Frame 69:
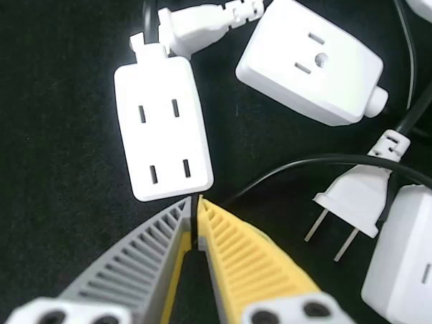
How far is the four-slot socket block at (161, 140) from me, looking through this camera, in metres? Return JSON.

{"value_m": 0.113}

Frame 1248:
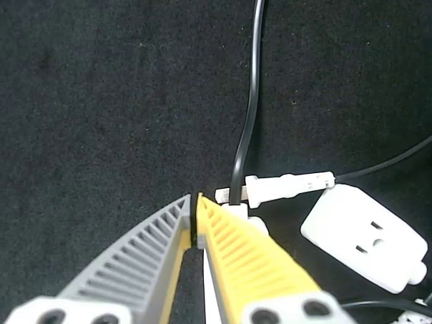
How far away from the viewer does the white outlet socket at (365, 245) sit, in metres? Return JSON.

{"value_m": 0.137}

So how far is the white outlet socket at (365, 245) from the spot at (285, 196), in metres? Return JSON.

{"value_m": 0.037}

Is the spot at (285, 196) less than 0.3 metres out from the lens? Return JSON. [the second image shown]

{"value": true}

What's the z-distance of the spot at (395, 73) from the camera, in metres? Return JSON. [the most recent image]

{"value_m": 0.163}

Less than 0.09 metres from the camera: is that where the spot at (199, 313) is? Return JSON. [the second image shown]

{"value": false}

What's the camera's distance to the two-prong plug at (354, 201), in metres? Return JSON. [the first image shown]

{"value_m": 0.120}

